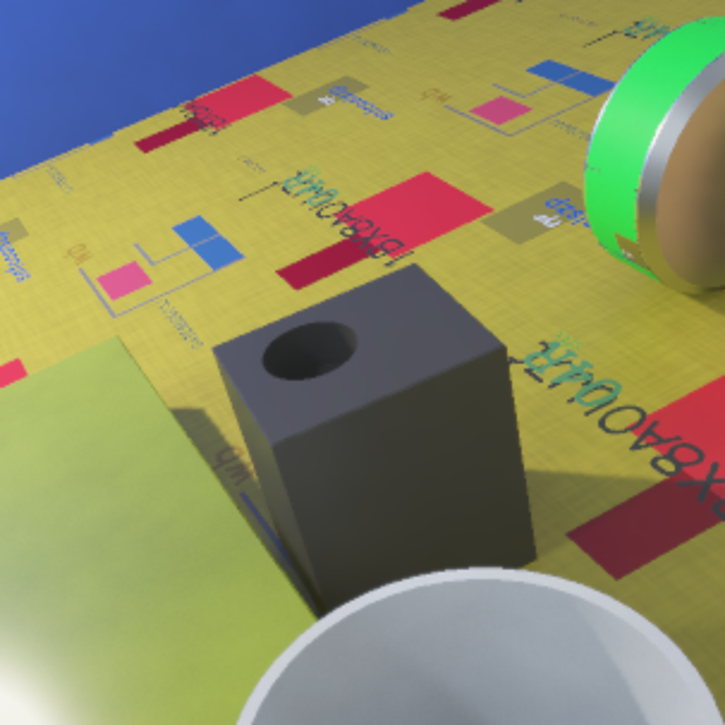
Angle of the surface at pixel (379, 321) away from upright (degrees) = 90
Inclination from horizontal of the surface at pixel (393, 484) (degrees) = 90
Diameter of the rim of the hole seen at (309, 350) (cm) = 2.5
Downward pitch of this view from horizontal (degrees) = 34
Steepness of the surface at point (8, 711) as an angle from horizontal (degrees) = 0
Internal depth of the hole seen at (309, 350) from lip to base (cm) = 1.4
